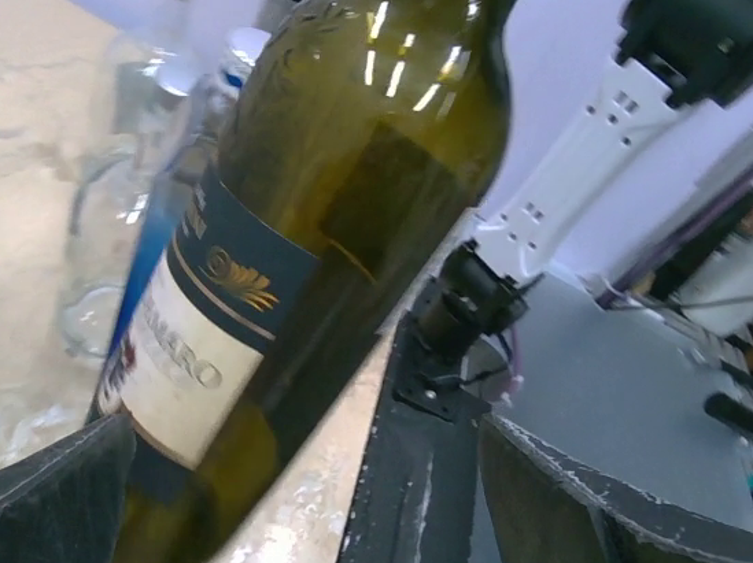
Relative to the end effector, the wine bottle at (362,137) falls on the right.
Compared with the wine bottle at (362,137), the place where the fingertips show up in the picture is lower.
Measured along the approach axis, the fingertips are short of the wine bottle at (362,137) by 4.5 cm.
